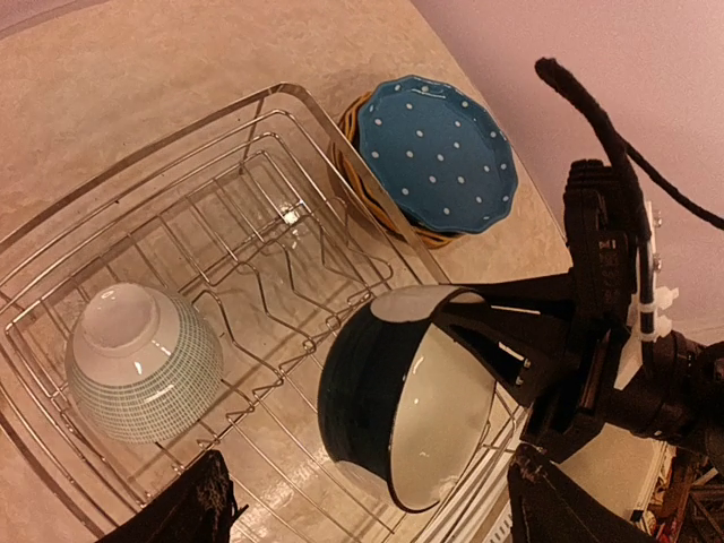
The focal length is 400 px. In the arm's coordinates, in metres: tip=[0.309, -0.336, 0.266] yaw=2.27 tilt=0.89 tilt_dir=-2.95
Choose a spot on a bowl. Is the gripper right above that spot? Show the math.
Bowl: pixel (144, 362)
Where the gripper would land: (210, 410)
Offset right in the picture ≈ -0.056 m
Offset up in the picture ≈ 0.031 m
Picture right, in the arm's axes = (cos(yaw), sin(yaw)) = (cos(2.27), sin(2.27)) = (-0.644, 0.765)
Picture up, in the arm's axes = (-sin(yaw), cos(yaw)) = (-0.765, -0.644)
Move = offset right × picture right + offset up × picture up = -0.056 × (-0.644, 0.765) + 0.031 × (-0.765, -0.644) = (0.012, -0.063) m
New position = tip + move = (0.309, -0.336) + (0.012, -0.063) = (0.321, -0.399) m
Distance to move = √(0.012² + (-0.063)²) = 0.064 m
Lined up (within 0.02 m)? 0.064 ≥ 0.02, so no
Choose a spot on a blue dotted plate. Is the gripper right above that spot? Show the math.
Blue dotted plate: pixel (436, 149)
Where the gripper would land: (210, 410)
Offset right in the picture ≈ 0.205 m
Offset up in the picture ≈ 0.268 m
Picture right, in the arm's axes = (cos(yaw), sin(yaw)) = (cos(2.27), sin(2.27)) = (-0.644, 0.765)
Picture up, in the arm's axes = (-sin(yaw), cos(yaw)) = (-0.765, -0.644)
Move = offset right × picture right + offset up × picture up = 0.205 × (-0.644, 0.765) + 0.268 × (-0.765, -0.644) = (-0.337, -0.016) m
New position = tip + move = (0.309, -0.336) + (-0.337, -0.016) = (-0.028, -0.352) m
Distance to move = √((-0.337)² + (-0.016)²) = 0.337 m
Lined up (within 0.02 m)? 0.337 ≥ 0.02, so no
